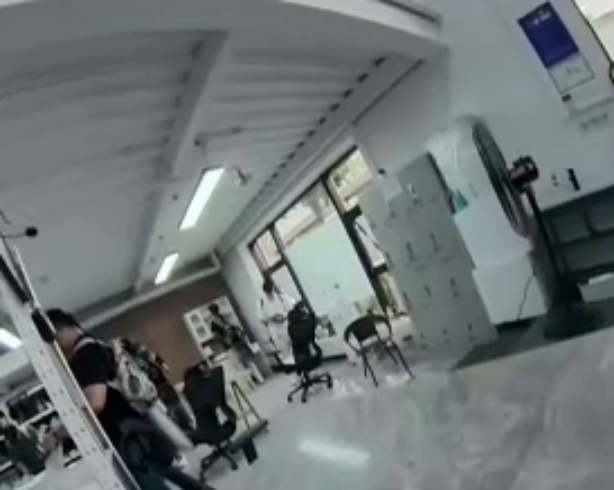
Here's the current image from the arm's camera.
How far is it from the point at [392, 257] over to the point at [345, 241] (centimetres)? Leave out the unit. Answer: 141
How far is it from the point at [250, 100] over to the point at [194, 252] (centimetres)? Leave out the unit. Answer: 247
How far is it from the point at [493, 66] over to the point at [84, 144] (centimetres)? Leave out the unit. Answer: 322
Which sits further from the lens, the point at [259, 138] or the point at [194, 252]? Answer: point at [194, 252]
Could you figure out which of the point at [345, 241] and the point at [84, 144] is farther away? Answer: point at [345, 241]
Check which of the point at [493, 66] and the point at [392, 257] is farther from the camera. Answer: point at [392, 257]
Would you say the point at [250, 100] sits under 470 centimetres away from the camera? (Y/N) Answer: Y
